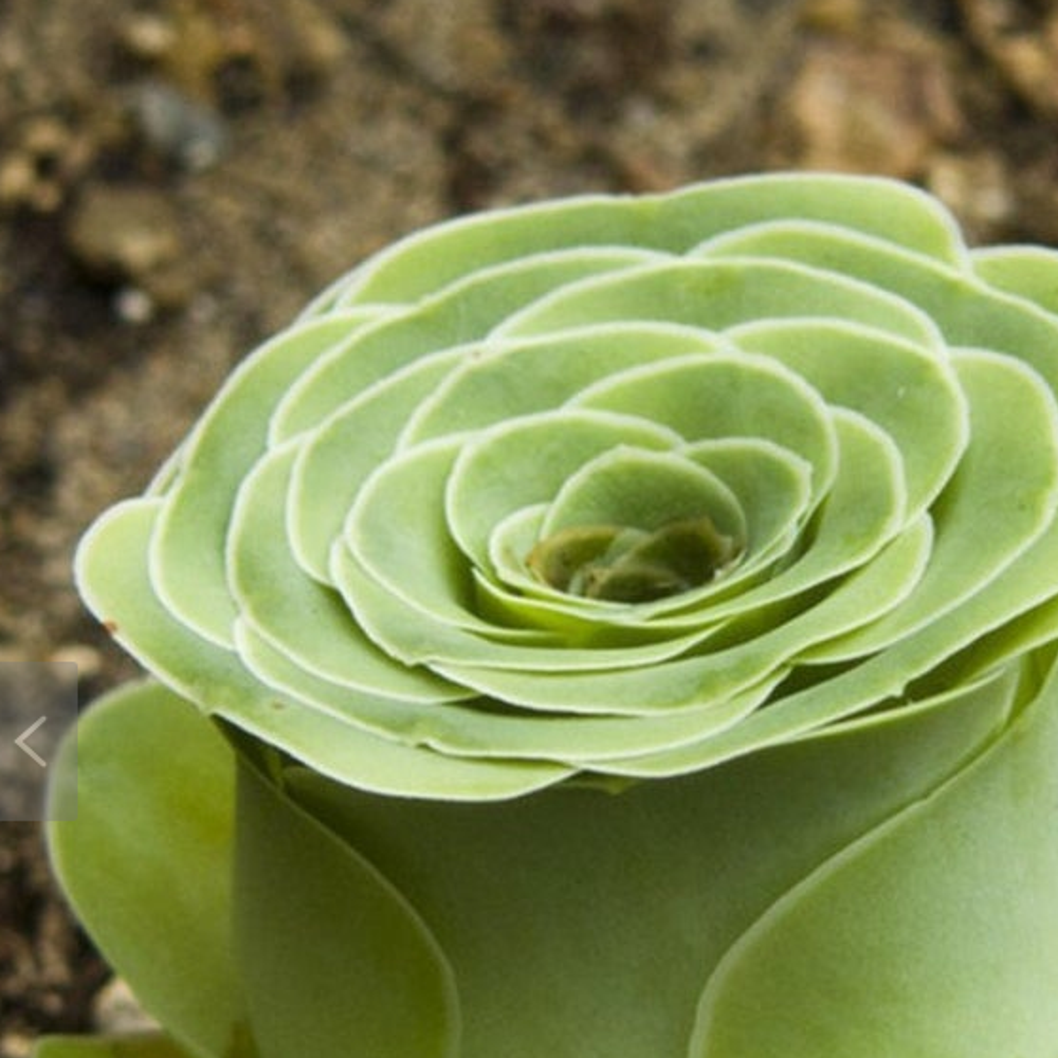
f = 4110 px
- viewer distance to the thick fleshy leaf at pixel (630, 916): 0.258 m
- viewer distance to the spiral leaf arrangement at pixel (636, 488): 0.265 m
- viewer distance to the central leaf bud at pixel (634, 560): 0.264 m
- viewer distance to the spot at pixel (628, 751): 0.242 m
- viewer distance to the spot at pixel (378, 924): 0.263 m
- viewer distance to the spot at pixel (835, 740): 0.251 m
